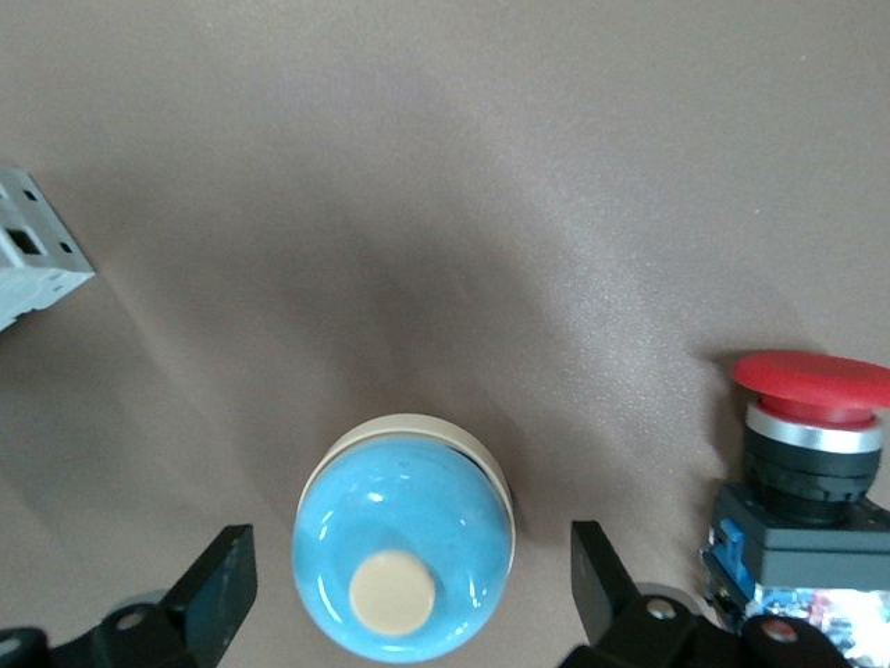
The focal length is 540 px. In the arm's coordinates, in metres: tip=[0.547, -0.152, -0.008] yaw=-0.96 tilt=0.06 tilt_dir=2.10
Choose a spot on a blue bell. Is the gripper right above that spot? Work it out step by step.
Blue bell: pixel (403, 543)
Where the gripper would land: (412, 532)
Error right in the image ≈ 0.002 m
Error up in the image ≈ 0.015 m (as if seen from straight overhead; perspective puts the point's pixel below the landing spot)
Image right, in the arm's axes = (cos(yaw), sin(yaw)) = (cos(-0.96), sin(-0.96)) = (0.574, -0.819)
Image up, in the arm's axes = (-sin(yaw), cos(yaw)) = (0.819, 0.574)
Move = error right × image right + error up × image up = 0.002 × (0.574, -0.819) + 0.015 × (0.819, 0.574) = (0.013, 0.007) m
Target = tip + move = (0.547, -0.152) + (0.013, 0.007) = (0.560, -0.145) m
Distance to move = √(0.013² + 0.007²) = 0.015 m
Lined up (within 0.02 m)? 0.015 < 0.02, so yes
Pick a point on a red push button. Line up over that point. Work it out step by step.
Red push button: pixel (807, 444)
Where the gripper would land: (412, 532)
Error right in the image ≈ 0.097 m
Error up in the image ≈ 0.037 m
Image right, in the arm's axes = (cos(yaw), sin(yaw)) = (cos(-0.96), sin(-0.96)) = (0.574, -0.819)
Image up, in the arm's axes = (-sin(yaw), cos(yaw)) = (0.819, 0.574)
Move = error right × image right + error up × image up = 0.097 × (0.574, -0.819) + 0.037 × (0.819, 0.574) = (0.086, -0.058) m
Target = tip + move = (0.547, -0.152) + (0.086, -0.058) = (0.633, -0.210) m
Distance to move = √(0.086² + (-0.058)²) = 0.104 m
Lined up before moving (within 0.02 m)? 0.104 ≥ 0.02, so no
